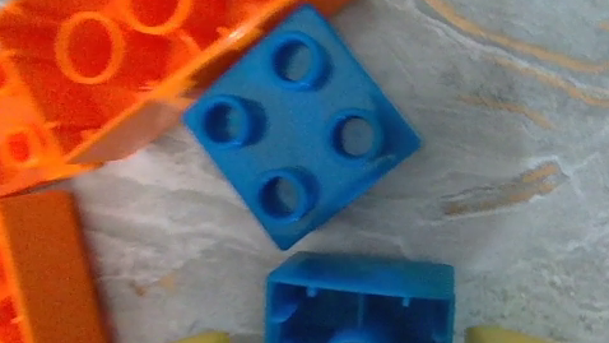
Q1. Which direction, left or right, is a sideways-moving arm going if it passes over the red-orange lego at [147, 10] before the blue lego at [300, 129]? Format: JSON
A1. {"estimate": "right"}

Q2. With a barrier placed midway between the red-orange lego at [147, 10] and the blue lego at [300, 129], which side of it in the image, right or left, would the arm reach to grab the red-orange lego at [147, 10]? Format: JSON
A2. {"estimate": "left"}

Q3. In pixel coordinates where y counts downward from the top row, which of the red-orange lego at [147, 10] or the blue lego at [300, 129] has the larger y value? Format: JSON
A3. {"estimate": "the blue lego"}

